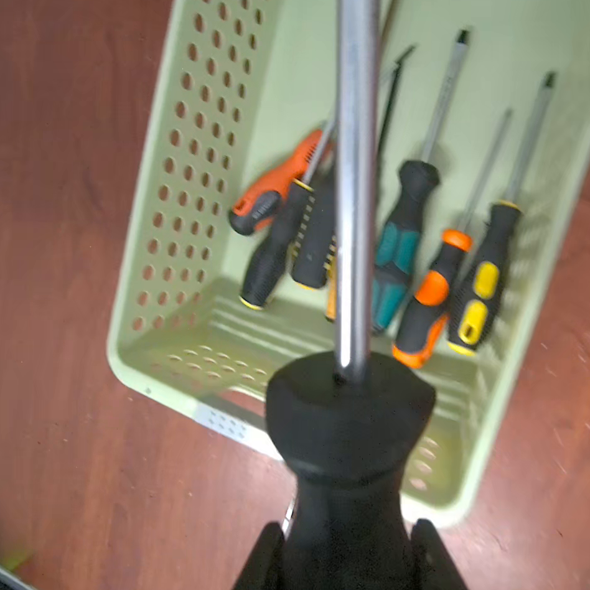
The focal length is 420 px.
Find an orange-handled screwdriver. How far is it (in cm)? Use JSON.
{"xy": [253, 212], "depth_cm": 27.8}
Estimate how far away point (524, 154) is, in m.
0.247
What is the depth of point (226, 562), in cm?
32.0
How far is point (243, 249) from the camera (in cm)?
30.5
